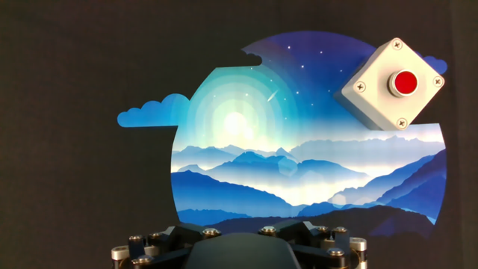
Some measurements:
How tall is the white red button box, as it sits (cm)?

9.6 centimeters

